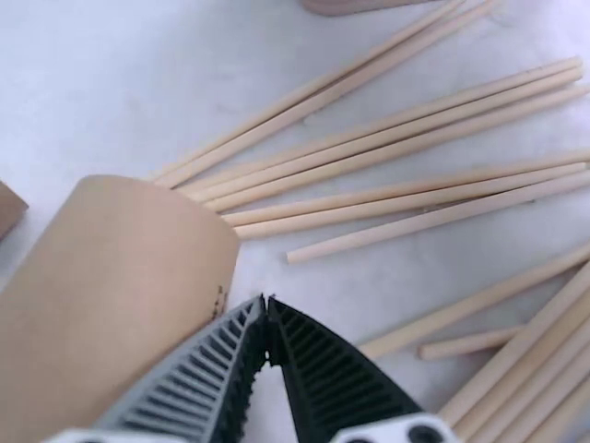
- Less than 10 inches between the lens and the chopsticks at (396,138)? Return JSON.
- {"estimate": true}
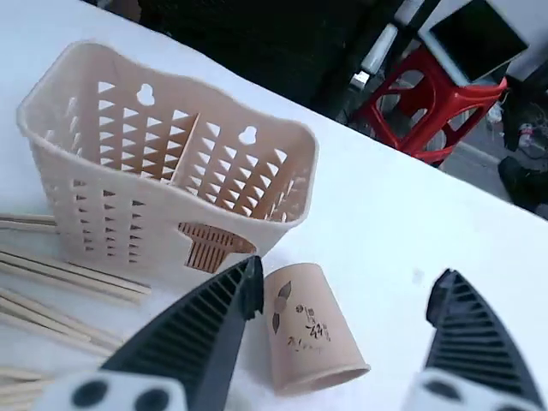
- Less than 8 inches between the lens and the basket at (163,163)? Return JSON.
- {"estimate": false}
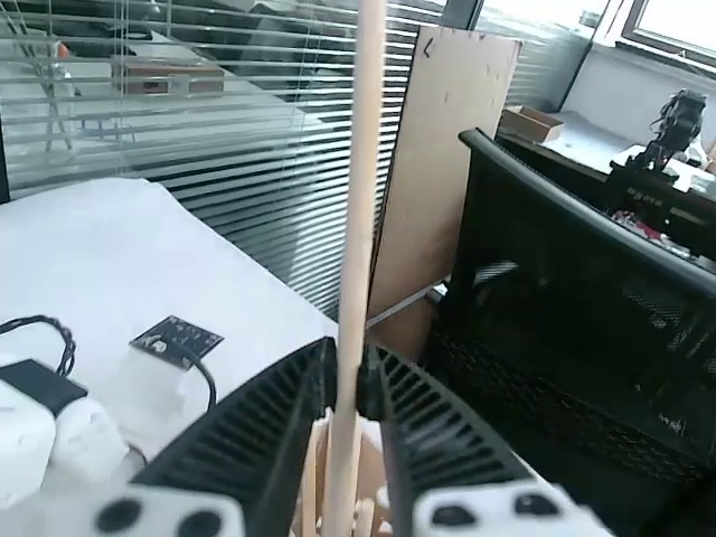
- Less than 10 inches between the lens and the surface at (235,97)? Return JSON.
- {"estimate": false}
